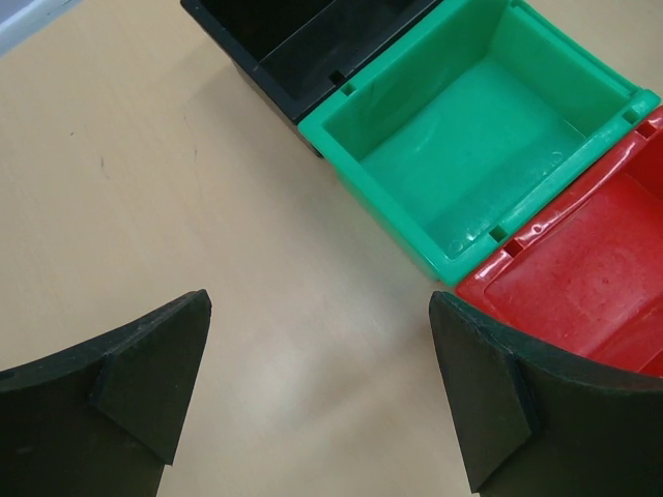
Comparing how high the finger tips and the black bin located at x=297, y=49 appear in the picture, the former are lower.
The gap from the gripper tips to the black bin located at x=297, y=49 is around 0.246 m.
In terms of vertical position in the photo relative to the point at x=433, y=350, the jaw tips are further up.
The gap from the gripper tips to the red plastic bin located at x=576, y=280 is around 0.192 m.
